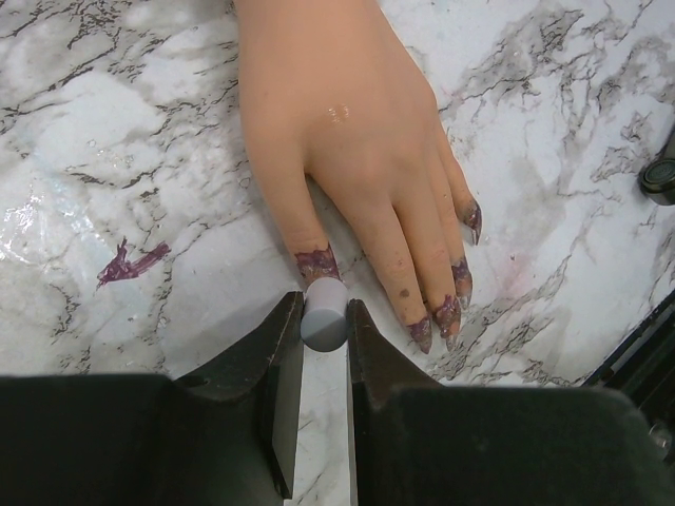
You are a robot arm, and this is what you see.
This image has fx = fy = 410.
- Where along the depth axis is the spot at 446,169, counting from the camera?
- 19.1cm
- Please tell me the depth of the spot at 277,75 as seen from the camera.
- 14.6cm
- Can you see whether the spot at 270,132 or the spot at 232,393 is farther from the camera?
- the spot at 270,132
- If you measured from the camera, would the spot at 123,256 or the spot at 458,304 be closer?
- the spot at 123,256
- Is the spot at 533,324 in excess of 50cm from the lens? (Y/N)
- N
